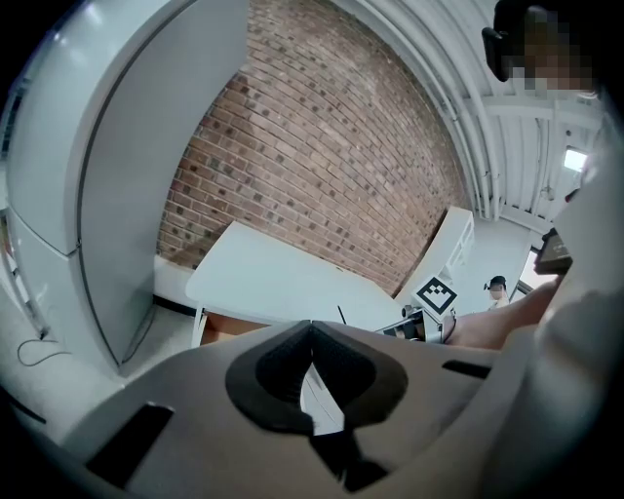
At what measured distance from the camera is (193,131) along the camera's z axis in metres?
0.443

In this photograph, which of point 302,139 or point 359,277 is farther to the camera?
point 359,277

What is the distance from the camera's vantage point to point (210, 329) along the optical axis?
386 millimetres

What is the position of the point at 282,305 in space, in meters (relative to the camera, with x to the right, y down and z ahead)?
(-0.072, 0.143, 0.361)

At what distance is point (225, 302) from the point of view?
264 mm

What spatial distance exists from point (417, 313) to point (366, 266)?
1.094 m

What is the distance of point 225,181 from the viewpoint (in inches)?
25.76

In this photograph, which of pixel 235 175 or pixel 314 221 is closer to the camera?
pixel 235 175

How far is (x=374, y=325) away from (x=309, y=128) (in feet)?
3.291

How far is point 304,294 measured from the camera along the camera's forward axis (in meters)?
0.470

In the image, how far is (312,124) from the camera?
0.667m

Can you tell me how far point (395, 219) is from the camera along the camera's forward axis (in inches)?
44.70

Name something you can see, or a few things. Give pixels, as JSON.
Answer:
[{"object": "grey cabinet", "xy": [117, 194]}]

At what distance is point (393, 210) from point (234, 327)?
1273 mm

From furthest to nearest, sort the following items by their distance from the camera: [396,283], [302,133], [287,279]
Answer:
[396,283] → [302,133] → [287,279]

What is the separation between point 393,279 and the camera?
146.6cm

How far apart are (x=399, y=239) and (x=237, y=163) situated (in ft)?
4.511

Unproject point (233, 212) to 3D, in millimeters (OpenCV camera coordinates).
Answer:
(-411, -198, 730)
